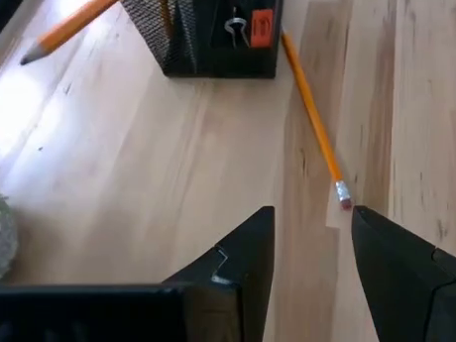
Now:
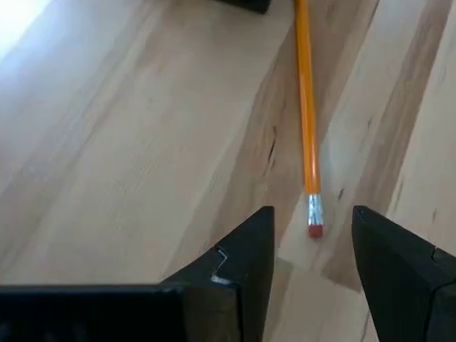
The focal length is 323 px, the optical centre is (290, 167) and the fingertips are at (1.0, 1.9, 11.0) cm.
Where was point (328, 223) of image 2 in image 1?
[353, 198]
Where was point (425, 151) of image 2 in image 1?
[404, 137]
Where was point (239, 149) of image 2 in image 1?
[283, 168]
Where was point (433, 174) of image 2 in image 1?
[413, 150]
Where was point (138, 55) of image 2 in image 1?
[201, 128]
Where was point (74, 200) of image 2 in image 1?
[189, 229]
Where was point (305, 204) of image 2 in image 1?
[335, 189]
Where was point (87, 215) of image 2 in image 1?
[200, 236]
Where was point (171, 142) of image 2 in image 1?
[239, 177]
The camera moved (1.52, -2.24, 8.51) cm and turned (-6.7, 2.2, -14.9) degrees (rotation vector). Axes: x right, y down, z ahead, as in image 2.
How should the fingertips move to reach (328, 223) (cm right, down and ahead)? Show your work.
Match in image 1: (353, 198)
Lens distortion: small
With the camera's turn undone = (353, 198) rotated by (6.7, -2.2, 14.9) degrees = (335, 174)
Shift in y = 174 - 223 = -49 px
Pixels from centre = 174 - 167 = 7 px
Depth = (focal length * move down - pixels from centre * move ahead) / shift = (323 * (-2.24) - 7 * 8.51) / (-49) = (-723.52 - 59.57) / (-49) = -783.09 / (-49) = 16.0 cm
Right of the camera = (x - centre x) * depth / focal length = (328 - 290) * 16.0 / 323 = 1.9 cm
Down from the camera = (y - centre y) * depth / focal length = (223 - 167) * 16.0 / 323 = 2.8 cm
From the fingertips = (right, down, depth) - fingertips = (1.9, 2.8, 16.0) - (1.0, 1.9, 11.0) = (0.9, 0.9, 5.0) cm
Between the fingers? no
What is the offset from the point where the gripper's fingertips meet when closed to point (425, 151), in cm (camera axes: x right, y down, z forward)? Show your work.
Match in image 1: (404, 137)
Lens distortion: small
With the camera's turn undone = (404, 137) rotated by (6.7, -2.2, 14.9) degrees = (400, 128)
Shift in x = 400 - 425 = -25 px
Pixels from centre = 400 - 290 = 110 px
Depth = (focal length * move right - pixels from centre * move ahead) / shift = (323 * 1.52 - 110 * 8.51) / (-25) = (490.96 - 936.1) / (-25) = -445.14 / (-25) = 17.8 cm
Right of the camera = (x - centre x) * depth / focal length = (425 - 290) * 17.8 / 323 = 7.4 cm
Down from the camera = (y - centre y) * depth / focal length = (151 - 167) * 17.8 / 323 = -0.9 cm
From the fingertips = (right, down, depth) - fingertips = (7.4, -0.9, 17.8) - (1.0, 1.9, 11.0) = (6.4, -2.8, 6.8) cm
Between the fingers? no
